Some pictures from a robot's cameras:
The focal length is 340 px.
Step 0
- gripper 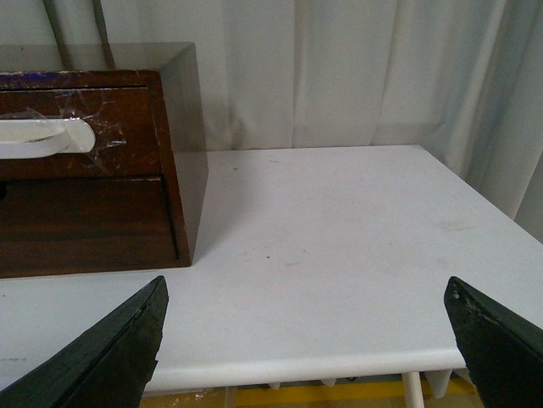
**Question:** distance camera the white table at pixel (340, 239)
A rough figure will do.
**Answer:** 44 cm.

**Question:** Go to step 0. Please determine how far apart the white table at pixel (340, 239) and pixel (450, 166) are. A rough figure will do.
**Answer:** 39 cm.

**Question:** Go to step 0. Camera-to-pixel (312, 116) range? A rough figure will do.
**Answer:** 65 cm.

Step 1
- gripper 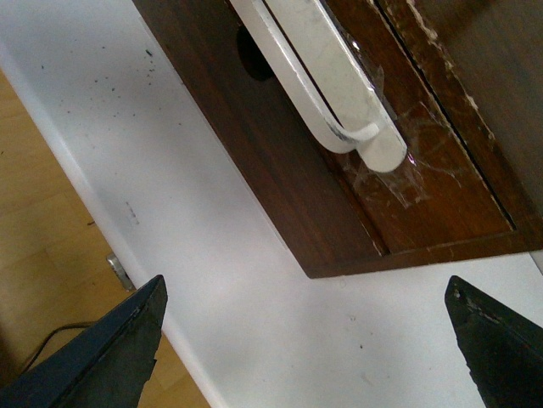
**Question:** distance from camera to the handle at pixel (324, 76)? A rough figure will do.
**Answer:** 19 cm.

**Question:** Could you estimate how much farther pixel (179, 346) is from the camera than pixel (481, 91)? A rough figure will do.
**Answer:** 12 cm.

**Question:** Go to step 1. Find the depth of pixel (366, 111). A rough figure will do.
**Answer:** 18 cm.

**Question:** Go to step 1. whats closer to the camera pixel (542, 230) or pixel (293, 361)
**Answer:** Pixel (542, 230).

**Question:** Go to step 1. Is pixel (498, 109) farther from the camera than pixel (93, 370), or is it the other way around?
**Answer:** Pixel (498, 109).

